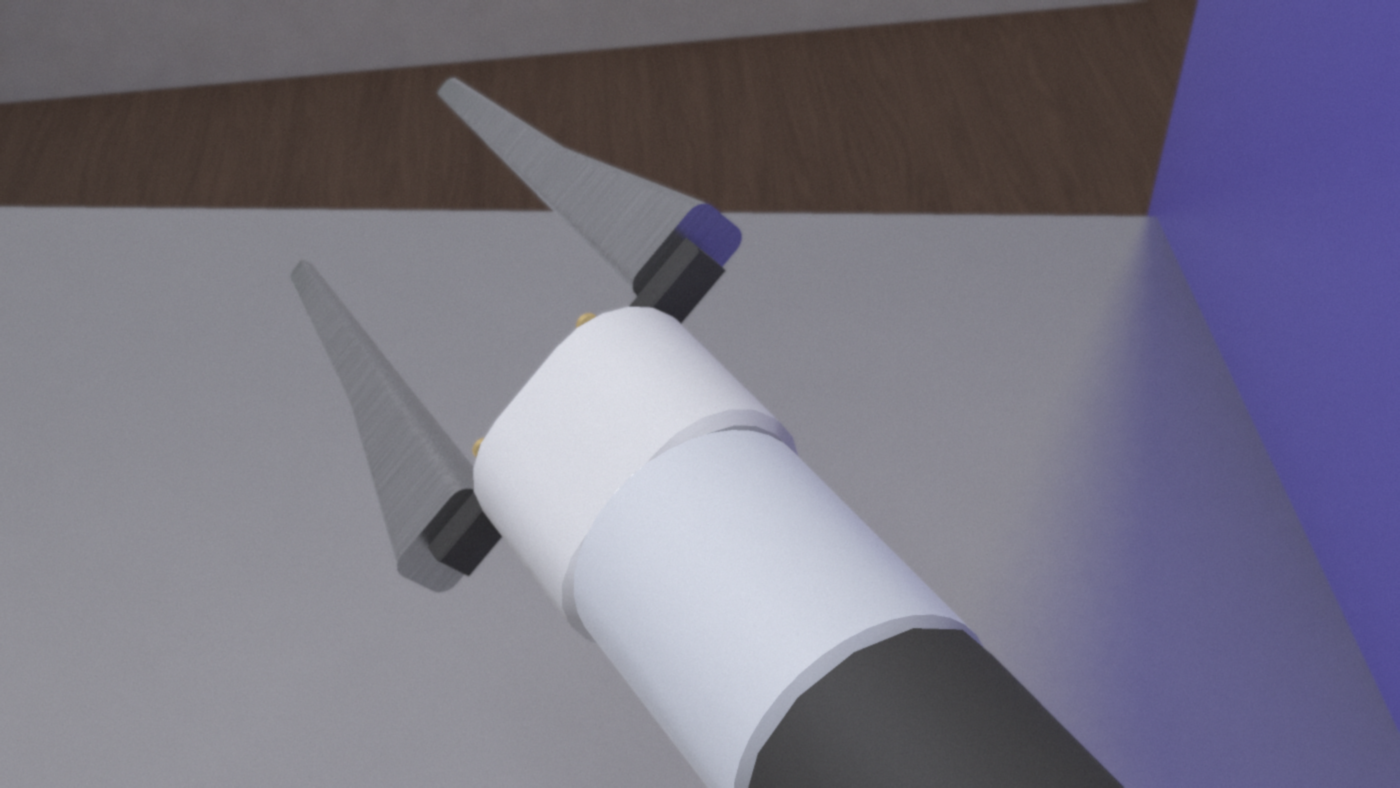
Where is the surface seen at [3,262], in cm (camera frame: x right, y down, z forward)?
(-32.0, -6.0, 88.9)

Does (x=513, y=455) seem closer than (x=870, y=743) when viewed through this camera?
No

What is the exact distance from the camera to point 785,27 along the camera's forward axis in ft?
9.677

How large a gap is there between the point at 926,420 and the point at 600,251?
434 mm

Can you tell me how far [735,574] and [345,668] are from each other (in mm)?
396

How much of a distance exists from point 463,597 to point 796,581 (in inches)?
16.53

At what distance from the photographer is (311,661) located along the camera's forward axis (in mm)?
705

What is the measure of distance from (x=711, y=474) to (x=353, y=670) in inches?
14.96

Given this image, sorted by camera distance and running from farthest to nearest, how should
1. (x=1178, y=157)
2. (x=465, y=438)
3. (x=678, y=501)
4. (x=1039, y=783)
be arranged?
(x=1178, y=157) → (x=465, y=438) → (x=678, y=501) → (x=1039, y=783)

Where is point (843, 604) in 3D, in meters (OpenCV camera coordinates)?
(0.024, 0.035, 0.326)

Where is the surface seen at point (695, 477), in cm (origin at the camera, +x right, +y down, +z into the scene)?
(-0.1, 1.5, 35.5)

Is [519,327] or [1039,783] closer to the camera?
[1039,783]

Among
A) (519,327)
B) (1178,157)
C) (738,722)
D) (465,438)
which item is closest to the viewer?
(738,722)

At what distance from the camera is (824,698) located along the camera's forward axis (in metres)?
0.314

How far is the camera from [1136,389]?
2.829 ft

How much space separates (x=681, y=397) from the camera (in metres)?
0.375

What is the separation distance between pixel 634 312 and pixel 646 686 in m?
0.086

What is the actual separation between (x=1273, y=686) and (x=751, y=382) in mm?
257

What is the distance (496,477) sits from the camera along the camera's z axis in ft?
1.295

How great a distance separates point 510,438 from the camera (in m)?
0.394

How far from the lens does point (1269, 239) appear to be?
830mm

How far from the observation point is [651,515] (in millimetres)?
353
